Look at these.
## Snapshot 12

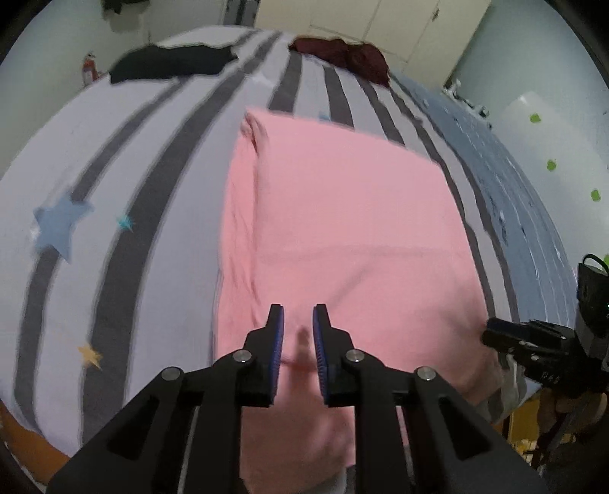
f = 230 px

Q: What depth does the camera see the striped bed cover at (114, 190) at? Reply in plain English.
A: The striped bed cover at (114, 190) appears at a camera distance of 18.1cm.
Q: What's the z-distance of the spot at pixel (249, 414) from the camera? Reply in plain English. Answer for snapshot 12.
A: Looking through the camera, the spot at pixel (249, 414) is about 12.2cm away.
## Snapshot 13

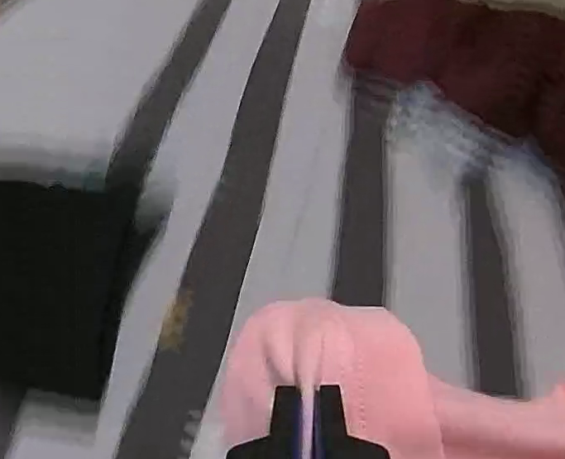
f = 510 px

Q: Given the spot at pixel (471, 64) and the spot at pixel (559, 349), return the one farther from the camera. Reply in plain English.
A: Of the spot at pixel (471, 64) and the spot at pixel (559, 349), the more distant from the viewpoint is the spot at pixel (471, 64).
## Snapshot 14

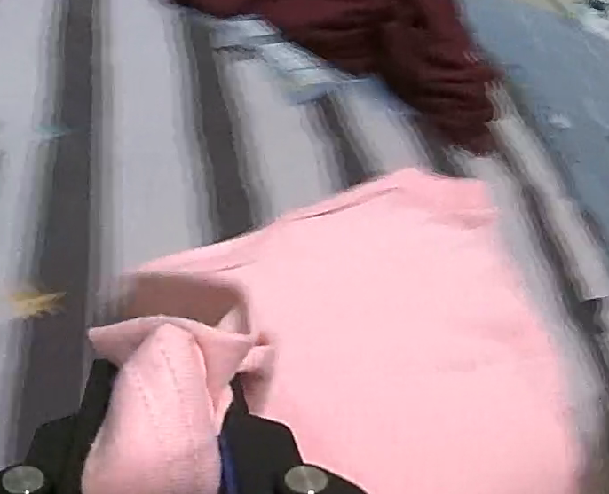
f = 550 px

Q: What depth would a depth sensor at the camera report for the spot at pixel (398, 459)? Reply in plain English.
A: The picture puts the spot at pixel (398, 459) at a depth of 25.0cm.
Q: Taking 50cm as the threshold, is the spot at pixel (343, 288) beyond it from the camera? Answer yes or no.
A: no
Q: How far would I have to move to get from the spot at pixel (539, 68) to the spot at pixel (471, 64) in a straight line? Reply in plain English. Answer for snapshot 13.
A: The distance separating the spot at pixel (539, 68) and the spot at pixel (471, 64) is roughly 7.4cm.
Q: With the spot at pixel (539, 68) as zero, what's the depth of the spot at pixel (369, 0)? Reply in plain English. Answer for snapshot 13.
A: The camera's distance to the spot at pixel (369, 0) is greater than its distance to the spot at pixel (539, 68) by 13.8cm.
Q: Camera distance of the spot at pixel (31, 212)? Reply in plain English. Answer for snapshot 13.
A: The spot at pixel (31, 212) lies at roughly 30.2cm from the camera.
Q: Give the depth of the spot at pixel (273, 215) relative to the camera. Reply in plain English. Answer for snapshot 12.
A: The spot at pixel (273, 215) appears at a camera distance of 18.5cm.
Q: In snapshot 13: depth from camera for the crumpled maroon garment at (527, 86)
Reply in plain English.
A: From the lens, the crumpled maroon garment at (527, 86) is about 43.3cm away.
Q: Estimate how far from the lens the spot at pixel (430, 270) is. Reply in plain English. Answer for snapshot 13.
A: As far as I can tell, the spot at pixel (430, 270) is 34.6cm from the camera.
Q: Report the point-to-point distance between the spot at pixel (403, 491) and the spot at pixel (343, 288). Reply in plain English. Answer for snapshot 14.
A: A straight line from the spot at pixel (403, 491) to the spot at pixel (343, 288) would be 11.3cm long.
